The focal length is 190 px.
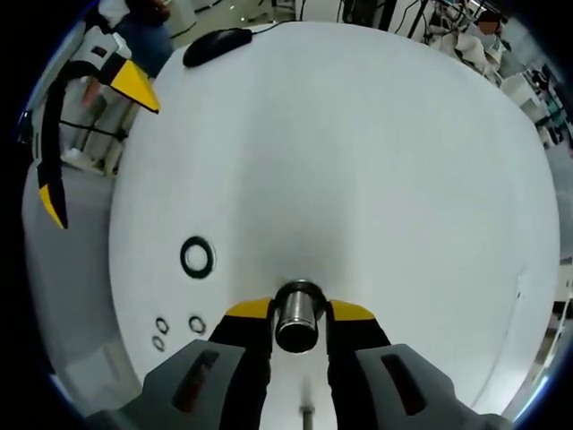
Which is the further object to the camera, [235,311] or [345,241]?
[345,241]

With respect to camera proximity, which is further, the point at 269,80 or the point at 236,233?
the point at 269,80

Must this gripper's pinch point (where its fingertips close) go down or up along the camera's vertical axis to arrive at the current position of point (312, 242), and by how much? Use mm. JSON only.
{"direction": "up", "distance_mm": 45}

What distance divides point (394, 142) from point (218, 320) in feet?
0.729

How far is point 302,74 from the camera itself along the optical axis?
0.167 m

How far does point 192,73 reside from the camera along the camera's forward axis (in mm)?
182

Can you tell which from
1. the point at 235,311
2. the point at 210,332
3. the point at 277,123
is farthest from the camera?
the point at 277,123

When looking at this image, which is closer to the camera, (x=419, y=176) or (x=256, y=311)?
(x=256, y=311)

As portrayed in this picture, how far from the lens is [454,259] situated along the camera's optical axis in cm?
13.1

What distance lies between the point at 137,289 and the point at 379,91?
340 millimetres

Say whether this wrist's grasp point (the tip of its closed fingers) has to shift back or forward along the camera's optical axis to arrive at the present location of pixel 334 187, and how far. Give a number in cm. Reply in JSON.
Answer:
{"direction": "forward", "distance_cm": 2.1}

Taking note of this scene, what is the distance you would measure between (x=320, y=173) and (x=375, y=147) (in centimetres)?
5.9

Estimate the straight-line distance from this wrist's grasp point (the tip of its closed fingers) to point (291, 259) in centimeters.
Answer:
3.5

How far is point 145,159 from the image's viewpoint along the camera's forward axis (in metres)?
0.163

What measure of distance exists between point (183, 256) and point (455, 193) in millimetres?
267

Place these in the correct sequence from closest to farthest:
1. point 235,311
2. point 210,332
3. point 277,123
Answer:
point 235,311 → point 210,332 → point 277,123

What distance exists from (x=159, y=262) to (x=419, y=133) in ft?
0.944

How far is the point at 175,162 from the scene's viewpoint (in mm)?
159

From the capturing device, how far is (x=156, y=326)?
0.135 meters

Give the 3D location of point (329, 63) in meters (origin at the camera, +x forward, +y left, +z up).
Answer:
(0.170, -0.043, 0.188)

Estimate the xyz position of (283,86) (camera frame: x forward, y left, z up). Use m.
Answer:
(0.165, 0.010, 0.140)

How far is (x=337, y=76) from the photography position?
0.542ft

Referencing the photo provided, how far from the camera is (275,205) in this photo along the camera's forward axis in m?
0.147

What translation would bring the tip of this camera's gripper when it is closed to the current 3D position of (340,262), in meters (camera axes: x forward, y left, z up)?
(0.012, -0.032, 0.029)

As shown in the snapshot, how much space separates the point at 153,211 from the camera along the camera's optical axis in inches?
6.01

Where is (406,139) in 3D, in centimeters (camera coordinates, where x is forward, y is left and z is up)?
(15.1, -11.2, 7.8)

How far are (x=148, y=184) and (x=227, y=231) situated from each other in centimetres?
11.3
